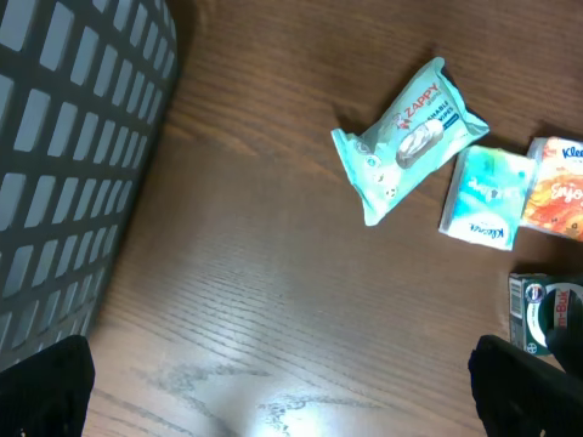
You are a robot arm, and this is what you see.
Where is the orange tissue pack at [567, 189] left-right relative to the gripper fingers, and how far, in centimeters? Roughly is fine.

Right by 22 cm

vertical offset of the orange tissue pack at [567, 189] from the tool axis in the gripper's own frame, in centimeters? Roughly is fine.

Down by 4 cm

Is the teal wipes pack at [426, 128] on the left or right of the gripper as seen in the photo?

Right

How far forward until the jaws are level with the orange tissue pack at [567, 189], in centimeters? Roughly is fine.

Approximately 21 cm

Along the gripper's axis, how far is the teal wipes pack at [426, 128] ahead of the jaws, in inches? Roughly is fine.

Approximately 9 in

